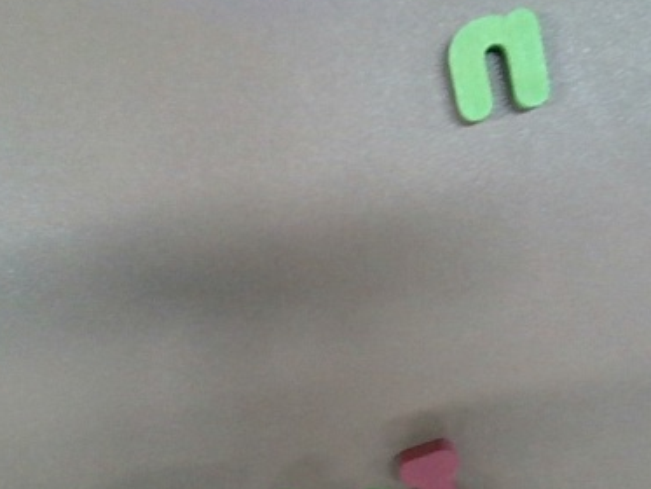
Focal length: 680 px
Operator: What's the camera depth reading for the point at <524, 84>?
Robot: About 17.1 cm.
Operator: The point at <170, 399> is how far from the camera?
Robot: About 19.9 cm.
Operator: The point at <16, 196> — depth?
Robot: About 19.7 cm.
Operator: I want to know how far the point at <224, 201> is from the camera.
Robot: About 19.0 cm.
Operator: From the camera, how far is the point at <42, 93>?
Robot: About 19.2 cm.
